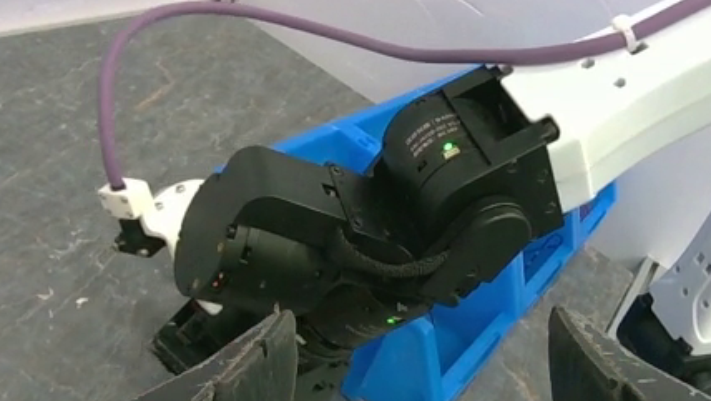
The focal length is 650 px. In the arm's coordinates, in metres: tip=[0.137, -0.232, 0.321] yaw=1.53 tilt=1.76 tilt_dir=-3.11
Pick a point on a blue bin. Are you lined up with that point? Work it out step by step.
Blue bin: at (411, 371)
Spot straight below the gripper: below the image
Error right in the image ≈ 0.077 m
Error up in the image ≈ 0.211 m
Image right, in the arm's axes = (cos(yaw), sin(yaw)) = (cos(1.53), sin(1.53)) = (0.041, 0.999)
Image up, in the arm's axes = (-sin(yaw), cos(yaw)) = (-0.999, 0.041)
Move = error right × image right + error up × image up = 0.077 × (0.041, 0.999) + 0.211 × (-0.999, 0.041) = (-0.208, 0.086) m
Goal = tip + move = (0.137, -0.232) + (-0.208, 0.086) = (-0.071, -0.146) m
Length of the move = √((-0.208)² + 0.086²) = 0.225 m
Lined up (within 0.02 m)? 0.225 ≥ 0.02, so no
